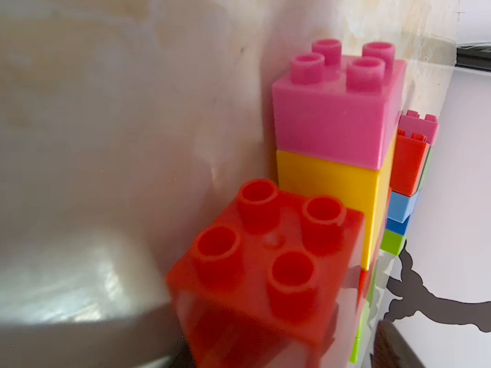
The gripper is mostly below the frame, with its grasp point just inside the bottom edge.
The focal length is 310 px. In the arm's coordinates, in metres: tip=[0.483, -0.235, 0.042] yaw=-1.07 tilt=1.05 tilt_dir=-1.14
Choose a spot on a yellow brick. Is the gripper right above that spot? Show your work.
Yellow brick: at (309, 176)
Where the gripper would land: (290, 342)
Error right in the picture: about 0.027 m
Error up in the picture: about 0.040 m
Picture right, in the arm's axes = (cos(yaw), sin(yaw)) = (cos(-1.07), sin(-1.07)) = (0.480, -0.877)
Picture up, in the arm's axes = (-sin(yaw), cos(yaw)) = (0.877, 0.480)
Move = error right * picture right + error up * picture up = 0.027 * (0.480, -0.877) + 0.040 * (0.877, 0.480) = (0.048, -0.004) m
Target = tip + move = (0.483, -0.235) + (0.048, -0.004) = (0.531, -0.239) m
Distance to move = sqrt(0.048^2 + (-0.004)^2) = 0.048 m
Lined up (within 0.02 m)? 0.048 >= 0.02, so no
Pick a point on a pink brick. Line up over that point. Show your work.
Pink brick: at (337, 95)
Where the gripper would land: (290, 342)
Error right in the picture: about 0.027 m
Error up in the picture: about 0.065 m
Picture right, in the arm's axes = (cos(yaw), sin(yaw)) = (cos(-1.07), sin(-1.07)) = (0.480, -0.877)
Picture up, in the arm's axes = (-sin(yaw), cos(yaw)) = (0.877, 0.480)
Move = error right * picture right + error up * picture up = 0.027 * (0.480, -0.877) + 0.065 * (0.877, 0.480) = (0.070, 0.008) m
Target = tip + move = (0.483, -0.235) + (0.070, 0.008) = (0.553, -0.227) m
Distance to move = sqrt(0.070^2 + 0.008^2) = 0.070 m
Lined up already (within 0.02 m)? 0.070 >= 0.02, so no
